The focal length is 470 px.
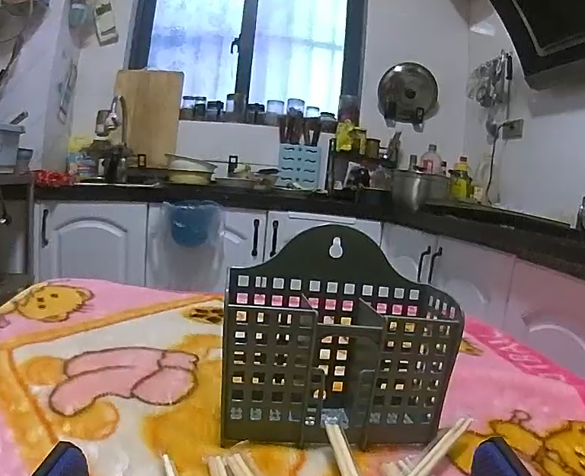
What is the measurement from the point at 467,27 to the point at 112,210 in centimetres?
196.8

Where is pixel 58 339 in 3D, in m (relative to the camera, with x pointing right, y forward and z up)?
(-0.279, 0.500, -0.113)

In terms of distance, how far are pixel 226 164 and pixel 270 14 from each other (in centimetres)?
86.4

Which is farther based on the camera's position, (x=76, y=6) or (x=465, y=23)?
(x=465, y=23)

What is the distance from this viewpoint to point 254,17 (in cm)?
223.4

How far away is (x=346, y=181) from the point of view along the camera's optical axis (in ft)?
6.876

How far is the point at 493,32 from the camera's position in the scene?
1.990 m

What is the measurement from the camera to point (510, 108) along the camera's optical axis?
6.003ft

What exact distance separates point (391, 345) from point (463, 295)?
0.797 m

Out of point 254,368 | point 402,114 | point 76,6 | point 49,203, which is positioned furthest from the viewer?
point 402,114

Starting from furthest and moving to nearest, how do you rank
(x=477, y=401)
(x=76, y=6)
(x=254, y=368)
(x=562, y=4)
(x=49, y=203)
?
(x=76, y=6) > (x=49, y=203) > (x=562, y=4) > (x=477, y=401) > (x=254, y=368)

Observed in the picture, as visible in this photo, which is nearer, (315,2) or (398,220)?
(398,220)

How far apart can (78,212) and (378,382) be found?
147.2cm

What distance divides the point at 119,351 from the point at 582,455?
49.0cm

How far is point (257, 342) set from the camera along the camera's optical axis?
319mm

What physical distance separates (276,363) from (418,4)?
2.383 metres

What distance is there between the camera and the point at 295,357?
12.67 inches

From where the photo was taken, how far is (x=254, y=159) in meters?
2.144

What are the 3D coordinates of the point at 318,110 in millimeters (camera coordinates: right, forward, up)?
(127, 2253, 627)

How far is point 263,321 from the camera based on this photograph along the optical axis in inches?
12.55

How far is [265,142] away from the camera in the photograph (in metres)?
2.161

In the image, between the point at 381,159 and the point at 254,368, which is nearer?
the point at 254,368

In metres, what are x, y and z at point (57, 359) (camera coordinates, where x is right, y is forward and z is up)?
(-0.249, 0.439, -0.121)
